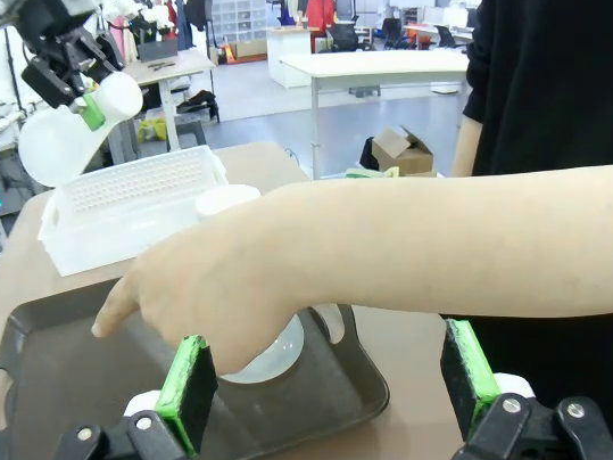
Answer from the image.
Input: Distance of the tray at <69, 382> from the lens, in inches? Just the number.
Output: 14
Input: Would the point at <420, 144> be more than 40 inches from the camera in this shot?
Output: Yes
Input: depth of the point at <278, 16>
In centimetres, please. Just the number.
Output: 569
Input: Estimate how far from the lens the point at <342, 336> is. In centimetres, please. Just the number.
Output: 39
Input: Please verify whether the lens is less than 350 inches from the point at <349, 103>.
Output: Yes
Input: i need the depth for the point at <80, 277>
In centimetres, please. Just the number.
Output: 52
